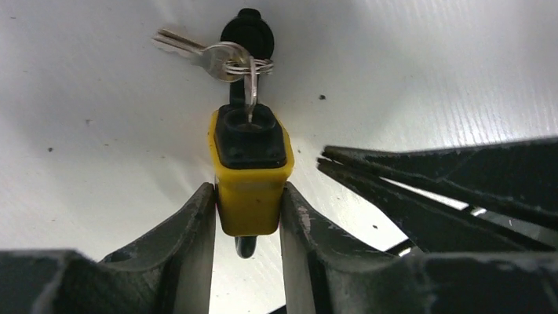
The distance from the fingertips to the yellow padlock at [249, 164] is 3 cm.
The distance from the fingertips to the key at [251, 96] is 4 cm.
